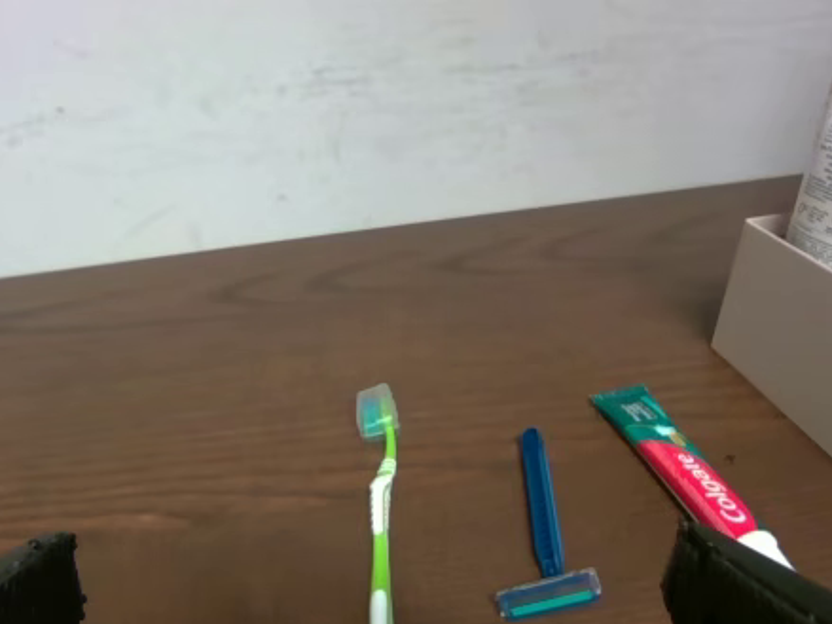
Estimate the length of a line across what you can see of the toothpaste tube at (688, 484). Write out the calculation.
Actual size: about 2.2 cm
Edge pixels: (675, 496), (709, 467)
Size in pixels = sqrt((709 - 675)^2 + (496 - 467)^2) = 45 px
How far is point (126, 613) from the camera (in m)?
0.280
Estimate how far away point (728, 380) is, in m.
0.382
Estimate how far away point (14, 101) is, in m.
0.513
